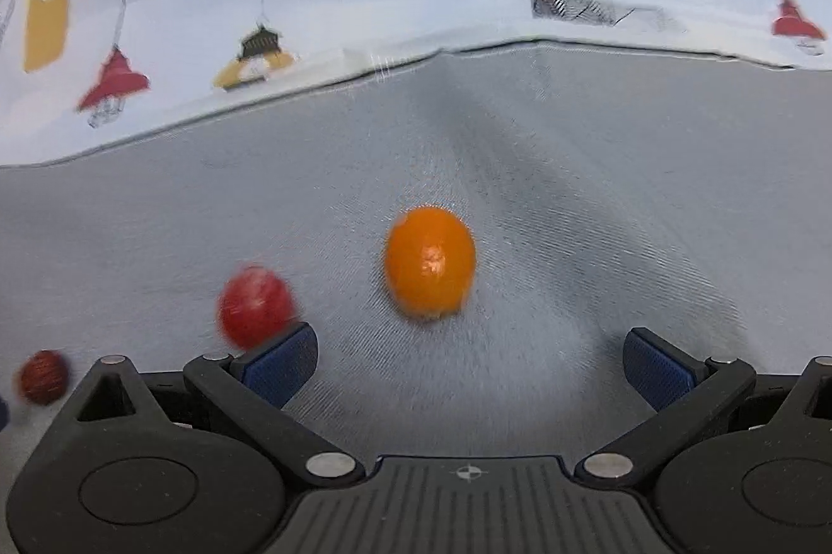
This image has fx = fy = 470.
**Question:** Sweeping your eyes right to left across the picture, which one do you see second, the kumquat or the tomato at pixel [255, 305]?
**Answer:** the tomato

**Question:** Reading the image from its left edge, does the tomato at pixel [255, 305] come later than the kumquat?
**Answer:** no

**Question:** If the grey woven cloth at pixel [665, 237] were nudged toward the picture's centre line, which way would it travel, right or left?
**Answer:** left

